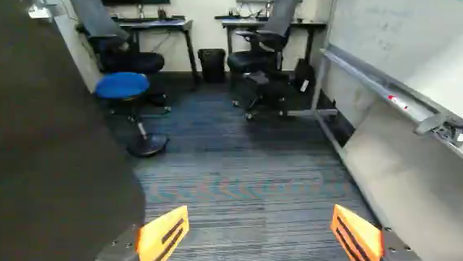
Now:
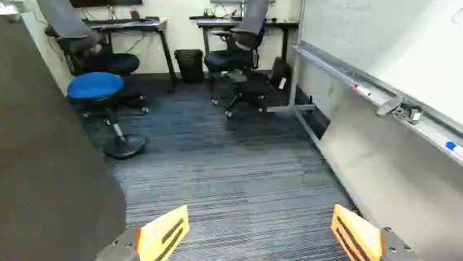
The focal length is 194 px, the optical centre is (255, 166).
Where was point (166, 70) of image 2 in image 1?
[189, 69]
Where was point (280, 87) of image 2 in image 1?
[302, 90]
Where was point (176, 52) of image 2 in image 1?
[199, 51]
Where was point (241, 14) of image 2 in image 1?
[266, 14]
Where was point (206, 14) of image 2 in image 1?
[231, 13]
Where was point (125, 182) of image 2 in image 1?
[145, 181]
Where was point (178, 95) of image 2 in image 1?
[199, 94]
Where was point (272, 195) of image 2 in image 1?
[290, 204]
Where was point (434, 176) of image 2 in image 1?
out of view
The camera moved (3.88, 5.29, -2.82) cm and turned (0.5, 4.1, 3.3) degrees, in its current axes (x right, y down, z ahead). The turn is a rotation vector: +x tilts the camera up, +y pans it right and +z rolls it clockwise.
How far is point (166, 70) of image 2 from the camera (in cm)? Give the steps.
In image 1: (189, 69)
Lens distortion: small
Without the rotation = (189, 69) rotated by (-0.5, -4.1, -3.3) degrees = (168, 73)
Disparity in y = 73 - 70 = 3 px, too small to triangulate
Depth by eye ≈ 292.3 cm
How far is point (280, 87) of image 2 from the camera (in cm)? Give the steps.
In image 1: (302, 90)
Lens distortion: small
Without the rotation = (302, 90) rotated by (-0.5, -4.1, -3.3) degrees = (283, 91)
Disparity in y = 91 - 87 = 4 px, too small to triangulate
Depth by eye ≈ 265.6 cm
